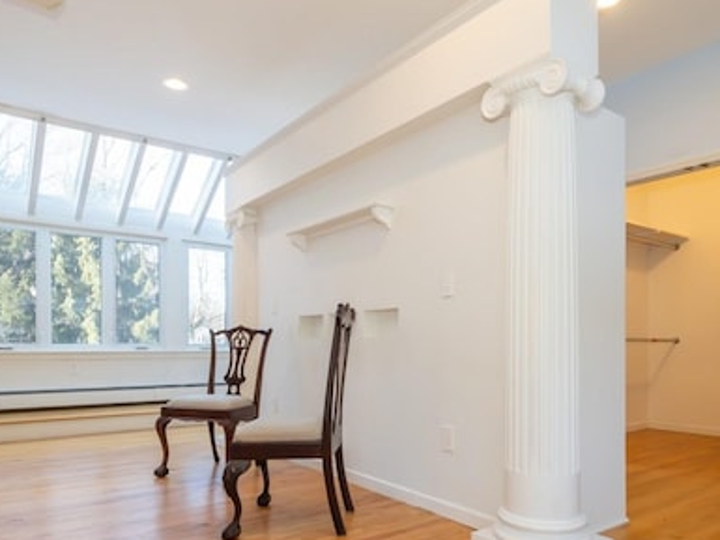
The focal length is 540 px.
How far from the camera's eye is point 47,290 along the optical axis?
21.0 ft

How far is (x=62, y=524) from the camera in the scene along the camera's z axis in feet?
8.60

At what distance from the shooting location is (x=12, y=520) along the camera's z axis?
270 centimetres

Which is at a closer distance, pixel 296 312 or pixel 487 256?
pixel 487 256

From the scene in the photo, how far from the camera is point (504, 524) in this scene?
208 cm

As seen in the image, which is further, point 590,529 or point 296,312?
point 296,312

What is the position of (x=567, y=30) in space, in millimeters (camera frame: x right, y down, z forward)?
(838, -947, 2254)

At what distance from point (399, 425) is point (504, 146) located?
1.55 meters

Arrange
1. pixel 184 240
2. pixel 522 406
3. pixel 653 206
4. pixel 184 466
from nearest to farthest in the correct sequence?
pixel 522 406 < pixel 184 466 < pixel 653 206 < pixel 184 240

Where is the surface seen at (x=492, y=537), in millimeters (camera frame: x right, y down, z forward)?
(545, 1097, 2098)

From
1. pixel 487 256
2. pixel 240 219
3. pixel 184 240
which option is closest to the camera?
pixel 487 256

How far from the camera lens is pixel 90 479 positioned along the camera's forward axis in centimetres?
353

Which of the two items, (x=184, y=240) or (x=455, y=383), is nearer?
(x=455, y=383)

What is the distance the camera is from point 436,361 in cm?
270

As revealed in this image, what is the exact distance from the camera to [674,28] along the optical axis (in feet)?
11.2

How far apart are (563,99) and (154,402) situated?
5654 mm

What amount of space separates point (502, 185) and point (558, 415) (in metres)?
1.03

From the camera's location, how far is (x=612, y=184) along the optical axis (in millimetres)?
2541

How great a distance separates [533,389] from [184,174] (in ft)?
19.5

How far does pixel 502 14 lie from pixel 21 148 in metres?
5.56

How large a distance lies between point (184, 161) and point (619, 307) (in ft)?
18.1

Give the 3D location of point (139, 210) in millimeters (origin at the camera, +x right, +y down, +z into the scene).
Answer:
(-2716, -701, 7050)

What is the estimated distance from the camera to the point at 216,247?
758 cm
